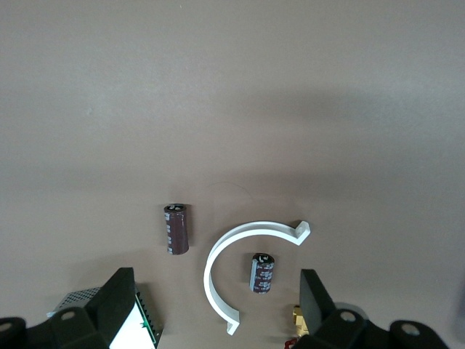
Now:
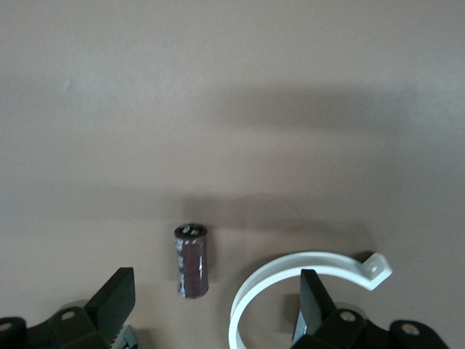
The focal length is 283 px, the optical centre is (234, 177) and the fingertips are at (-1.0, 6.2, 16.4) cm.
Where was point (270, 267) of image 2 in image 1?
[231, 233]
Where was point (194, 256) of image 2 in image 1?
[177, 225]
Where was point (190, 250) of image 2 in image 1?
[175, 221]
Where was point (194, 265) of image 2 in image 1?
[177, 231]
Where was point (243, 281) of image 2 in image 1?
[213, 244]
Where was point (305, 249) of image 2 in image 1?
[256, 220]
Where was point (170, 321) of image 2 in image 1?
[162, 275]
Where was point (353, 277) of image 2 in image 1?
[285, 236]
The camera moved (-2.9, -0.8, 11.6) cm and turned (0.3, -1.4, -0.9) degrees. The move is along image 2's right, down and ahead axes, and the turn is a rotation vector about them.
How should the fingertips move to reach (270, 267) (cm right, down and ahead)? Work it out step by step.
In image 1: (231, 233)
Lens distortion: small
Corrected for the turn = (231, 233) rotated by (-0.3, 1.4, 0.9) degrees = (237, 235)
Parallax in x = 237 − 270 = -33 px
Pixels from centre = 237 − 234 = 3 px
Depth = (focal length × move right − pixels from centre × move ahead) / parallax = (283 × (-2.9) − 3 × 11.6) / (-33) = (-820.7 − 34.8) / (-33) = -855.5 / (-33) = 25.9 cm
Right of the camera = (x − centre x) × depth / focal length = (270 − 234) × 25.9 / 283 = 3.3 cm
Down from the camera = (y − centre y) × depth / focal length = (267 − 177) × 25.9 / 283 = 8.2 cm
Offset = (right, down, depth) − fingertips = (3.3, 8.2, 25.9) − (-1.0, 6.2, 16.4) = (4.3, 2.0, 9.5) cm
Between the fingers? no
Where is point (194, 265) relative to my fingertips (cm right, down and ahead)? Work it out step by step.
In image 1: (177, 231)
Lens distortion: small
Corrected for the turn = (177, 231) rotated by (-0.3, 1.4, 0.9) degrees = (183, 231)
Parallax in y = 231 − 265 = -34 px
Pixels from centre = 231 − 177 = 54 px
Depth = (focal length × move down − pixels from centre × move ahead) / parallax = (283 × (-0.8) − 54 × 11.6) / (-34) = (-226.4 − 626.4) / (-34) = -852.8 / (-34) = 25.1 cm
Right of the camera = (x − centre x) × depth / focal length = (194 − 234) × 25.1 / 283 = -3.5 cm
Down from the camera = (y − centre y) × depth / focal length = (265 − 177) × 25.1 / 283 = 7.8 cm
Offset = (right, down, depth) − fingertips = (-3.5, 7.8, 25.1) − (-1.0, 6.2, 16.4) = (-2.5, 1.6, 8.7) cm
Between the fingers? no
